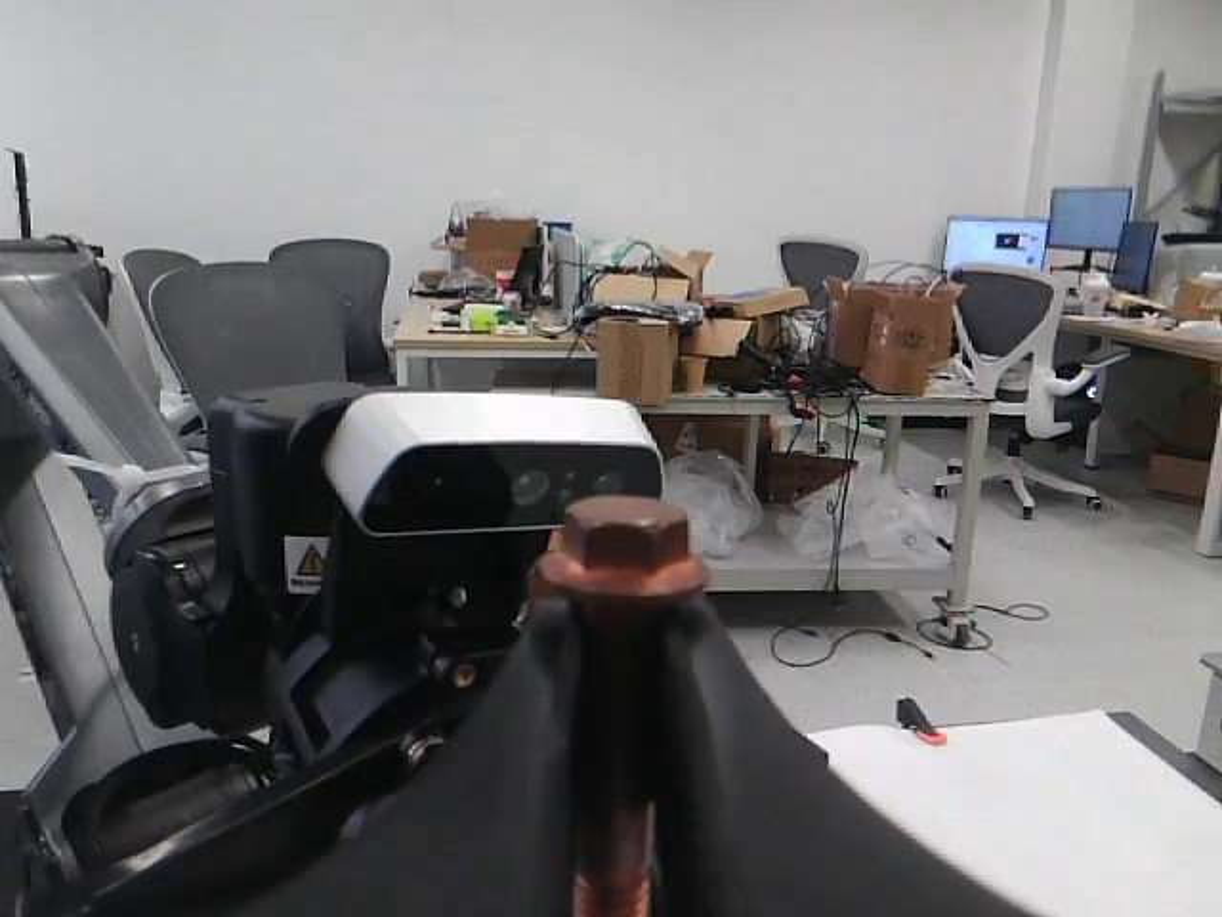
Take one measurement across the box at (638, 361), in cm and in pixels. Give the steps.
True size ≈ 17.6 cm
Endpoints: (598, 359), (674, 363)
Apparent size = √((674 - 598)² + (363 - 359)²) = 76 px
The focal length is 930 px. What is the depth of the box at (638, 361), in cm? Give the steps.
Distance from the camera = focal length × true size / apparent size = 930 × 17.6 / 76 = 215.4 cm
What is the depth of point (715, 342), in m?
2.28
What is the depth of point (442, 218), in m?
3.49
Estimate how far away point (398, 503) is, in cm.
17.4
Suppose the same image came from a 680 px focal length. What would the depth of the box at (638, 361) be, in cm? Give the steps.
Distance from the camera = focal length × true size / apparent size = 680 × 17.6 / 76 = 157.5 cm
